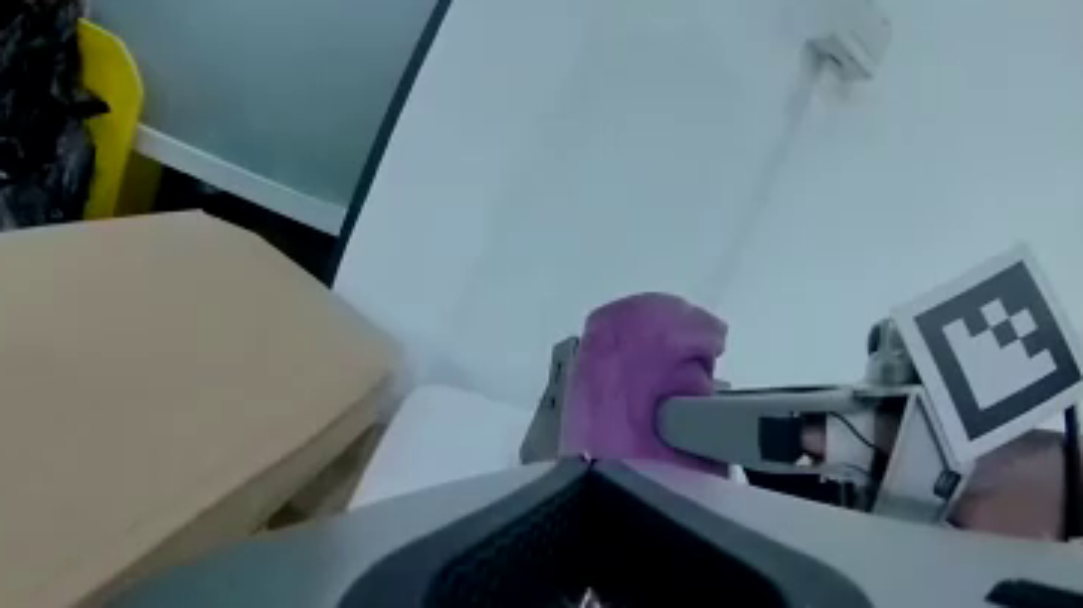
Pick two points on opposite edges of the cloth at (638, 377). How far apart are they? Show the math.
True size ≈ 8.0 cm
Edges: (572, 369), (714, 386)
Size in pixels = √((714 − 572)² + (386 − 369)²) = 143 px
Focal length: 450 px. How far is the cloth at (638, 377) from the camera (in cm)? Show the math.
Depth = focal length × true size / size in pixels = 450 × 8.0 / 143 = 25.2 cm
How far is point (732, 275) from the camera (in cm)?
47.4
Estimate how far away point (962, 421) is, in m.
0.13
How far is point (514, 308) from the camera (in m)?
0.40
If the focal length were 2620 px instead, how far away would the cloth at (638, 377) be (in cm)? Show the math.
Depth = focal length × true size / size in pixels = 2620 × 8.0 / 143 = 146.6 cm
